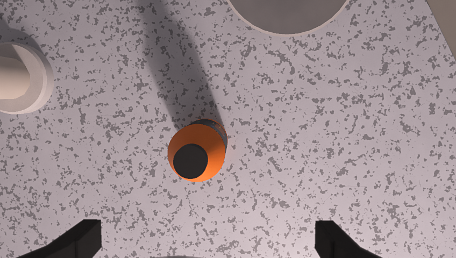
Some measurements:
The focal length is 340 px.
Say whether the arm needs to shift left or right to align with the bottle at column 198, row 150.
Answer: left
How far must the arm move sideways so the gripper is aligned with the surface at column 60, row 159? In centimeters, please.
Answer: left by 21.5 centimeters
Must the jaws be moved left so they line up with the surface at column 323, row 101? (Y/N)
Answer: N
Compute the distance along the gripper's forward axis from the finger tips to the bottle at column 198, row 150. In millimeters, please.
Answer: 140 millimeters
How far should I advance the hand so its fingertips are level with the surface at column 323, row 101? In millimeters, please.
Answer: 281 millimeters
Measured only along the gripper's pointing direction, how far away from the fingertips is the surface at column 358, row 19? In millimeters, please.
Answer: 279 millimeters
